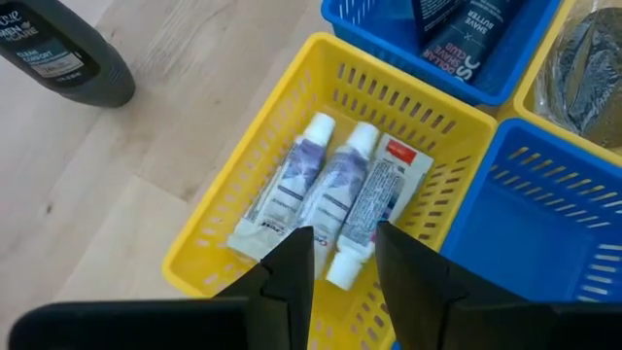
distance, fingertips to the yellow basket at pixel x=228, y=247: 108 millimetres.
